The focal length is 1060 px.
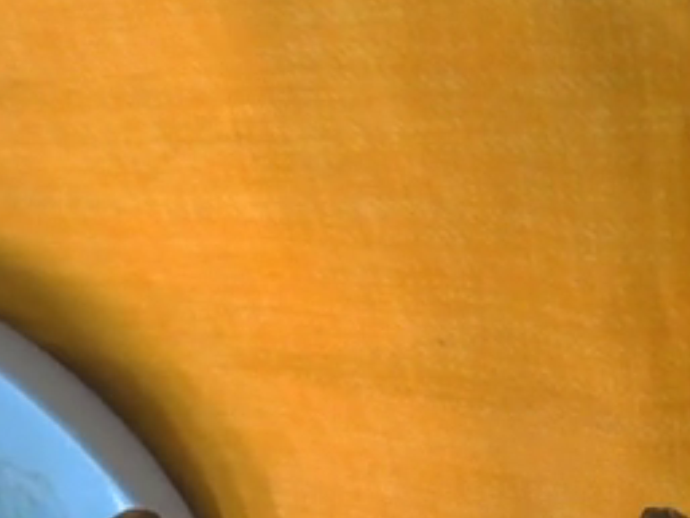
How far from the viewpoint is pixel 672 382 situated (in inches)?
7.81

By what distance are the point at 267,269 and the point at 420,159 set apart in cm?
5.3

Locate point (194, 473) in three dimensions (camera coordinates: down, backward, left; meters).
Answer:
(0.061, -0.299, 0.043)

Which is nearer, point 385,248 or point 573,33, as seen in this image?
point 573,33

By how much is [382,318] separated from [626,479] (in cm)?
6.3

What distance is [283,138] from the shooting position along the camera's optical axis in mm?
220

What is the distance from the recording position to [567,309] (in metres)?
0.203

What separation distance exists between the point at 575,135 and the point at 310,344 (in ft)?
0.293

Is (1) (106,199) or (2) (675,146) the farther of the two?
(1) (106,199)

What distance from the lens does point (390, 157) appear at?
208 mm

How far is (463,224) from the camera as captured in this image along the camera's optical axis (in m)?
0.207

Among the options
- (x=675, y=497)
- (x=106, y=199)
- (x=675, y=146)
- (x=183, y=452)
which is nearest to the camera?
(x=675, y=146)

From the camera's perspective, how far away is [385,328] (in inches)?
9.11

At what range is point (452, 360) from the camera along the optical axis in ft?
0.741

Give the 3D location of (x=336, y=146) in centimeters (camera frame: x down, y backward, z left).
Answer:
(-2.2, -21.4, 0.1)

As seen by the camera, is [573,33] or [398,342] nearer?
[573,33]

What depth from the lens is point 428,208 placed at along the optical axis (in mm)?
209

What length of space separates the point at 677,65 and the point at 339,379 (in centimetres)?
11.3

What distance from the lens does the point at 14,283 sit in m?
0.295

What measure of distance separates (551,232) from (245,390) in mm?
103

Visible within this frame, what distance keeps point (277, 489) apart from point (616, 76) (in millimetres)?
155

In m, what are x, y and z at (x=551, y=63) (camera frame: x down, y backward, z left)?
(-0.033, -0.180, -0.035)

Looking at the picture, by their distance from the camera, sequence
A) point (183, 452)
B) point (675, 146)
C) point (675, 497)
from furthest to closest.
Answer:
point (183, 452)
point (675, 497)
point (675, 146)
